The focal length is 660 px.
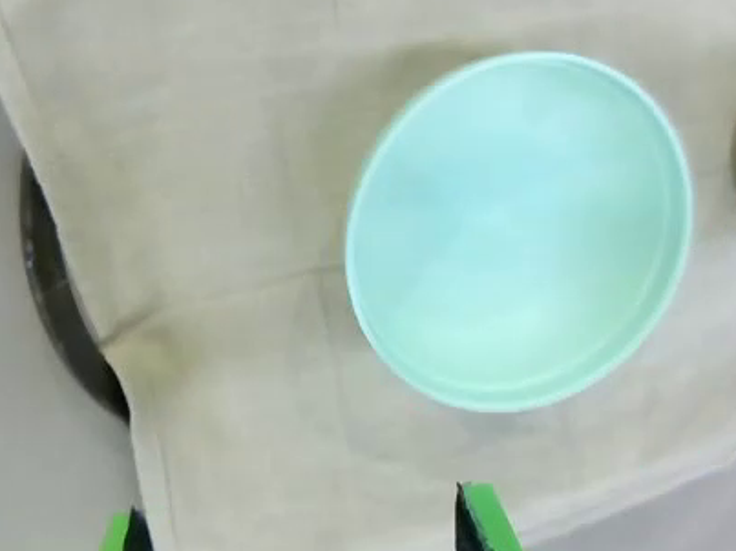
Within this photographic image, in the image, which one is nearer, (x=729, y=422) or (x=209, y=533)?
(x=209, y=533)

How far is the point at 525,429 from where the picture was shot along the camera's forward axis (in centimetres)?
27.7

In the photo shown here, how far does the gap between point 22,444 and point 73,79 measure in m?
0.155

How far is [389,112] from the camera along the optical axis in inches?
8.78

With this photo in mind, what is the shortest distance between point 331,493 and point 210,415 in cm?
6.2

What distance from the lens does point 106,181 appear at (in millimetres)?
210

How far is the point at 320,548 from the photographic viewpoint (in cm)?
27.1

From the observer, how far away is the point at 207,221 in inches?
8.83

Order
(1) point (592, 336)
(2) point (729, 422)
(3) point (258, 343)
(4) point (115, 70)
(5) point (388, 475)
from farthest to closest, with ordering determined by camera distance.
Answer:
(2) point (729, 422), (5) point (388, 475), (3) point (258, 343), (1) point (592, 336), (4) point (115, 70)

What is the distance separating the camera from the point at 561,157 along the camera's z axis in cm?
21.8

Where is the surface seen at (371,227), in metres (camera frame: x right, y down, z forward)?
(0.001, -0.016, 0.212)

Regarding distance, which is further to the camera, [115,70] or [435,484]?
[435,484]

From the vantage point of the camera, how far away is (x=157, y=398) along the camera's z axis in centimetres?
23.4

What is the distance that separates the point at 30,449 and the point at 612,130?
257 mm

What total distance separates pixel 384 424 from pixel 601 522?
0.161 m

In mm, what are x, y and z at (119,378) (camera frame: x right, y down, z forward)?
(-87, 36, 218)

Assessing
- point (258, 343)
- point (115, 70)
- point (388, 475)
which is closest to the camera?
point (115, 70)

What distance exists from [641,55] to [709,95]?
38 mm

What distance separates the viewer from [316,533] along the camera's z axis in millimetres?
269

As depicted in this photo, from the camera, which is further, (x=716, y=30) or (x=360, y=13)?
(x=716, y=30)

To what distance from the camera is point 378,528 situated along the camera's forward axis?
10.83 inches

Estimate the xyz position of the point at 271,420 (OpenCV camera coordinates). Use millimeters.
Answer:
(-38, 57, 253)

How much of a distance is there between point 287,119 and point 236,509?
157mm
